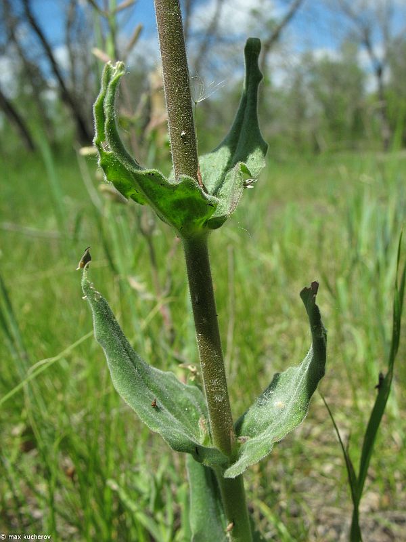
<question>Camera distance of the green leaf at pixel column 152, row 387? Give it in millimetres. Digits only.</question>
<answer>164</answer>
<question>What's the distance to the plant stem at pixel column 210, row 342 from the camera position? Give it in millimetres. Digits only.</question>
<answer>154</answer>
<question>how far apart the plant stem at pixel column 210, row 342 and the green leaf at pixel column 152, row 387
Give it in millimetres. Digits only.</question>
<answer>20</answer>
<question>Say the depth of the surface at column 190, row 240. Give it in millimetres. Digits only.</question>
<answer>153</answer>
<question>When you look at this picture and think about how far things are from the camera, which would you say is nearer, the surface at column 252, row 63 or the surface at column 168, row 1?</question>
<answer>surface at column 168, row 1</answer>
